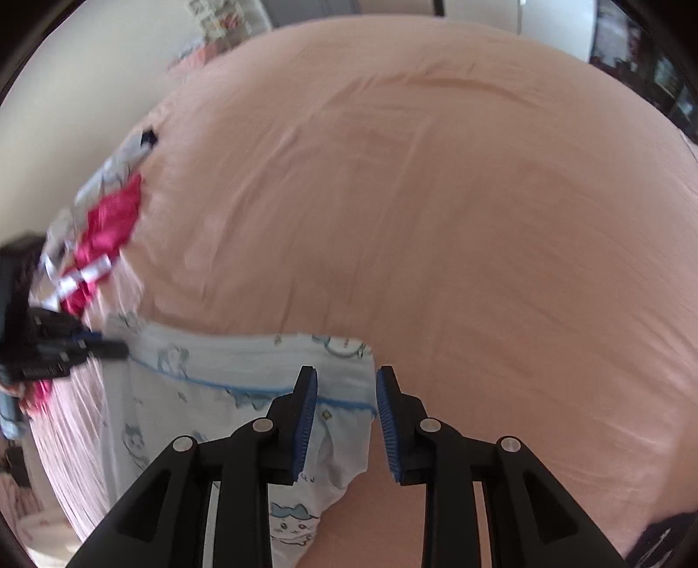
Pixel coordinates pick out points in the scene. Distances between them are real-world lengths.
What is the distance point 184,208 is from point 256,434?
24.2 cm

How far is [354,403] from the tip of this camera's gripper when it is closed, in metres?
0.016

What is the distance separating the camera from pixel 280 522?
114 millimetres

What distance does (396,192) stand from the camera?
0.585 ft

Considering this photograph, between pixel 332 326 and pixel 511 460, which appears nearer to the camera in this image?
pixel 511 460

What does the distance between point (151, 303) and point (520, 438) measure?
0.958ft

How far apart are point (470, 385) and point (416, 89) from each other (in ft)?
0.956

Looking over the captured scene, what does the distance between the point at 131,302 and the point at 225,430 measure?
167mm

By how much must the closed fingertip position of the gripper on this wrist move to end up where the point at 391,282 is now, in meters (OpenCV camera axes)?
(0.022, -0.048, 0.029)

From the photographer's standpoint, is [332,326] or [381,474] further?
[332,326]

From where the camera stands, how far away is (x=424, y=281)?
6.08 inches

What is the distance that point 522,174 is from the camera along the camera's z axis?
0.166m

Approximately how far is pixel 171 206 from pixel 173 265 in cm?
8.7

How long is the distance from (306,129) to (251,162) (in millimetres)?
62

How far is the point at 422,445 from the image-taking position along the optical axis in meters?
0.077

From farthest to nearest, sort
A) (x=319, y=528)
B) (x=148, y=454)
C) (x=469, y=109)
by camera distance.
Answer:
1. (x=469, y=109)
2. (x=148, y=454)
3. (x=319, y=528)

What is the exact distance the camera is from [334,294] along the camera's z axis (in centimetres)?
16.2

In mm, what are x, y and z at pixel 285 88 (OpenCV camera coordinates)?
(-88, -282, 271)

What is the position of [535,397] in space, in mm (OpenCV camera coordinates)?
(103, 54, 120)

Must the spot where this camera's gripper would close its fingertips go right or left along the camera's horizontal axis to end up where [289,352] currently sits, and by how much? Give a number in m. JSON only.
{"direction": "left", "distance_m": 0.036}

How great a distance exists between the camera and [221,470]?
65 millimetres

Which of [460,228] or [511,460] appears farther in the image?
[460,228]

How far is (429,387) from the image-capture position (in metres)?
0.135

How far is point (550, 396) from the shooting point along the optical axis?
0.387 ft

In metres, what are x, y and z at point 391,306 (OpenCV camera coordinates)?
(0.023, 0.003, 0.153)

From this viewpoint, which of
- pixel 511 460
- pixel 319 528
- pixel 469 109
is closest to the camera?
pixel 511 460

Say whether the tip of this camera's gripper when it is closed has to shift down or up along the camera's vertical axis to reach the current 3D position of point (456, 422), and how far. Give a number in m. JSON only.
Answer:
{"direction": "down", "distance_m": 0.027}
